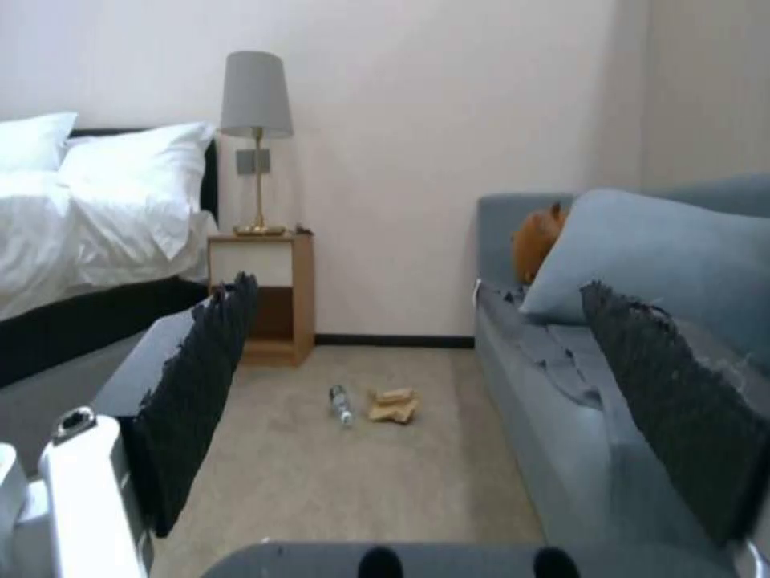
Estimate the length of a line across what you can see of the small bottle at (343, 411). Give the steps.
Real span ≈ 13.6 cm
Endpoints: (334, 385), (348, 426)
Span in the image = √((348 − 334)² + (426 − 385)²) = 43 px
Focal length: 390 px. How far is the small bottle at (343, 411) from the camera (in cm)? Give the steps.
Distance = focal length × real span ÷ span in the image = 390 × 13.6 ÷ 43 = 123.3 cm
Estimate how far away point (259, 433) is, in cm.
120.1
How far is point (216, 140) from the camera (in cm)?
201.2
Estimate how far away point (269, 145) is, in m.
1.993
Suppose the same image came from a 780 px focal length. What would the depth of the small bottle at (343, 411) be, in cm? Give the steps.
Distance = focal length × real span ÷ span in the image = 780 × 13.6 ÷ 43 = 246.7 cm
